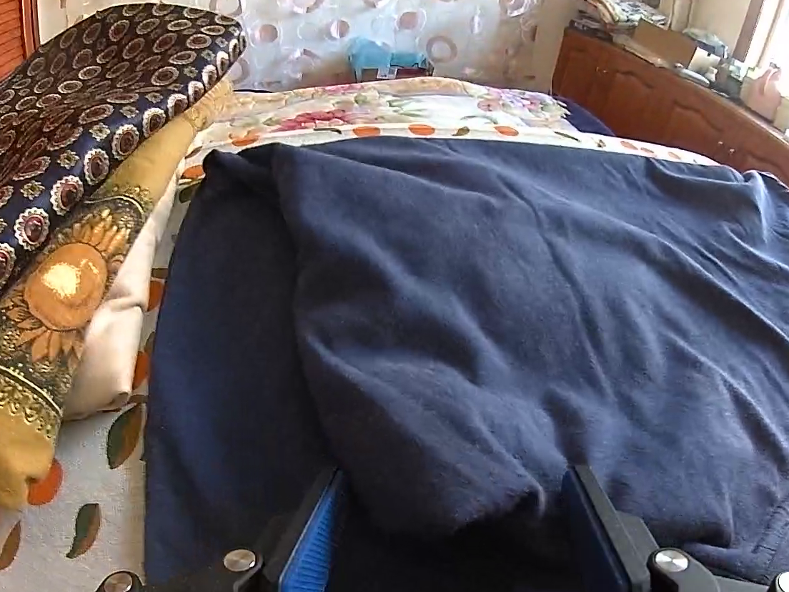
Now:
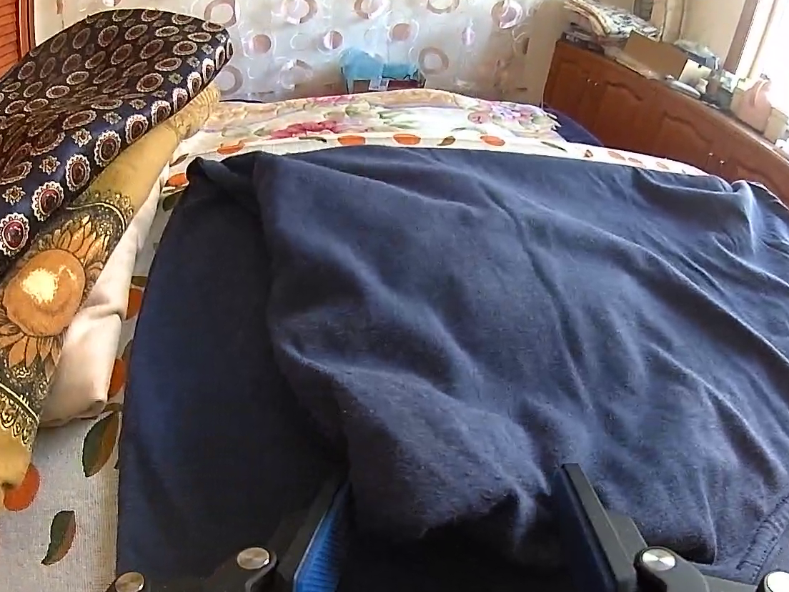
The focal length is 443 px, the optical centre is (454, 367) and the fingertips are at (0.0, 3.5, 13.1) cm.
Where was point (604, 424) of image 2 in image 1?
[625, 411]
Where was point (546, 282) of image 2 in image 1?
[565, 273]
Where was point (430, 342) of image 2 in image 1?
[457, 333]
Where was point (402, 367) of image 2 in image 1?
[430, 358]
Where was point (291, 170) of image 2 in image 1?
[312, 162]
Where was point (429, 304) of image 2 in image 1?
[454, 295]
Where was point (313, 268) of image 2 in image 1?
[339, 260]
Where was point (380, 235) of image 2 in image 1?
[404, 226]
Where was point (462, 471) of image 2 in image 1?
[486, 470]
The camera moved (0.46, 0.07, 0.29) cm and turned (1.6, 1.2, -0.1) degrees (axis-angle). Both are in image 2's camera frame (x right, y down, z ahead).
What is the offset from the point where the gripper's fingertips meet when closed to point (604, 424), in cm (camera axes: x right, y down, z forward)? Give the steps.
In image 1: (625, 411)
Lens distortion: small
With the camera's turn undone = (625, 411) rotated by (-1.6, -1.2, 0.1) degrees = (615, 423)
Disparity in x = 615 − 604 = 11 px
Pixels from centre = 615 − 454 = 161 px
Depth = (focal length × move right − pixels from centre × move ahead) / disparity = (443 × 0.46 − 161 × 0.29) / 11 = (203.78 − 46.69) / 11 = 157.09 / 11 = 14.3 cm
Right of the camera ≈ 5.1 cm
Down from the camera ≈ 1.9 cm
Offset = (right, down, depth) − fingertips = (5.1, 1.9, 14.3) − (0.0, 3.5, 13.1) = (5.1, -1.6, 1.2) cm
Would the fingertips close on that exact spot? no
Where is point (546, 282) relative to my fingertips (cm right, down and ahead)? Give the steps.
In image 1: (565, 273)
Lens distortion: small
With the camera's turn undone = (565, 273) rotated by (-1.6, -1.2, 0.1) degrees = (555, 286)
Disparity in x = 555 − 546 = 9 px, too small to triangulate
Depth by eye ≈ 18.1 cm
Right of the camera ≈ 3.9 cm
Down from the camera ≈ -3.6 cm
Offset = (right, down, depth) − fingertips = (3.9, -3.6, 18.1) − (0.0, 3.5, 13.1) = (3.9, -7.1, 5.0) cm
Would the fingertips close on that exact spot? no
